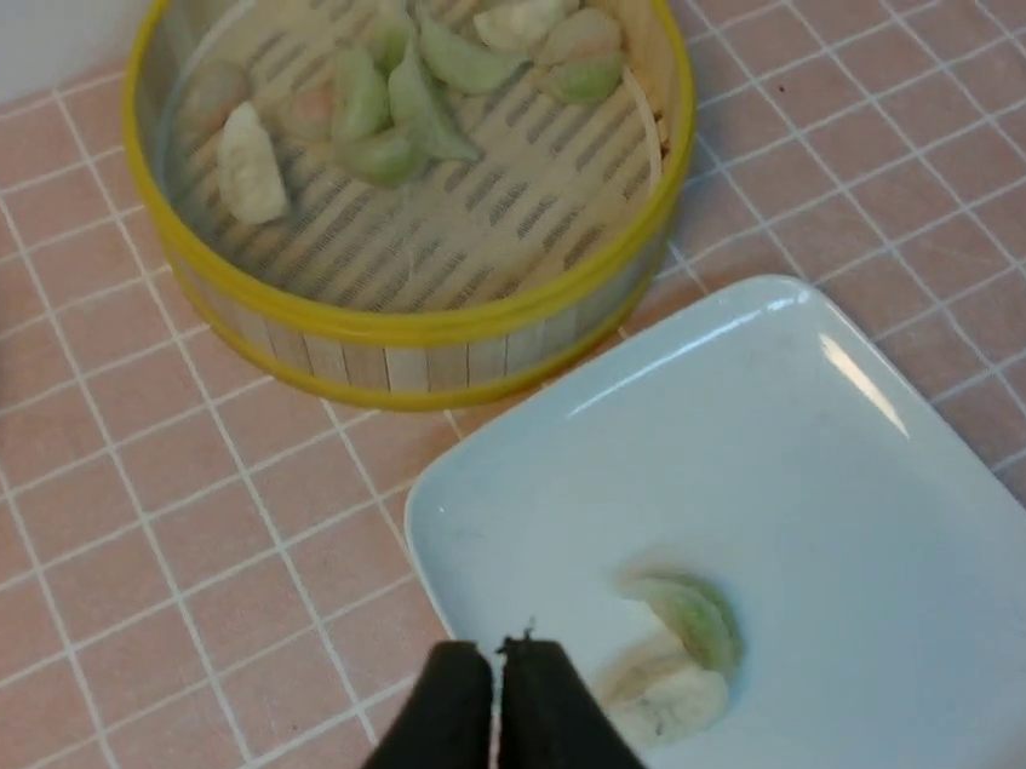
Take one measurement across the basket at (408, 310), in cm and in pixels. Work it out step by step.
Real span ~ 22.5 cm
Opposite edges: (147, 205), (675, 205)
Span in the image = 675 - 147 = 528 px
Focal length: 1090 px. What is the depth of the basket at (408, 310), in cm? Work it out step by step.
Depth = focal length * real span / span in the image = 1090 * 22.5 / 528 = 46.4 cm
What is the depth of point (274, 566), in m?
0.470
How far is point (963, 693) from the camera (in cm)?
44.7
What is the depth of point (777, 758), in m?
0.434
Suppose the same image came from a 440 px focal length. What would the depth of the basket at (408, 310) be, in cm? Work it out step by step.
Depth = focal length * real span / span in the image = 440 * 22.5 / 528 = 18.8 cm
